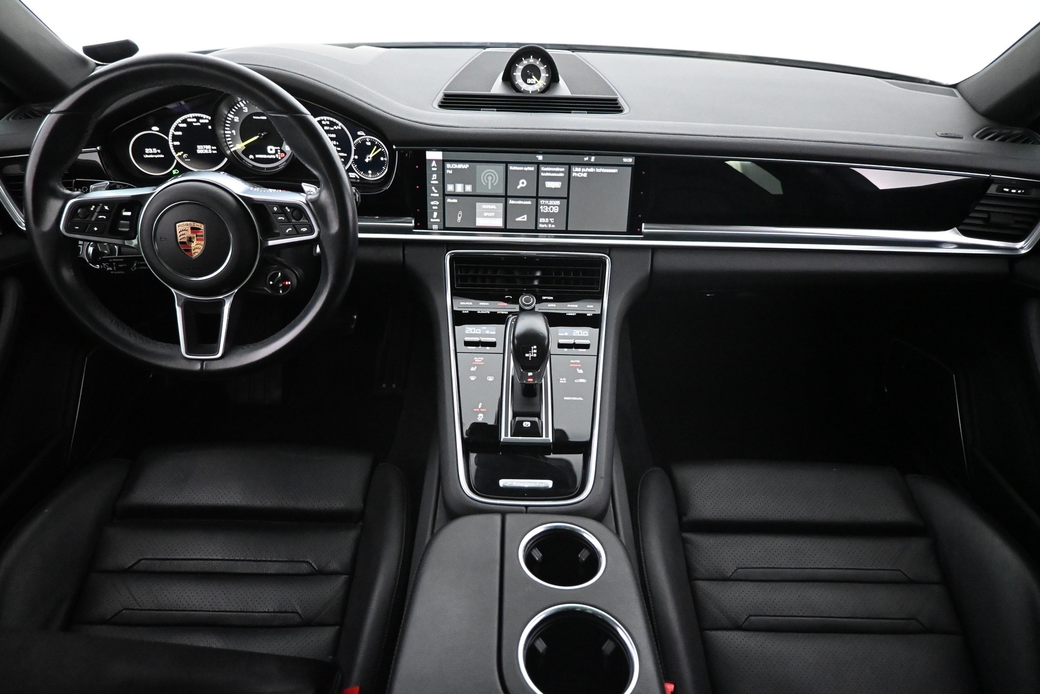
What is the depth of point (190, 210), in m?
0.79
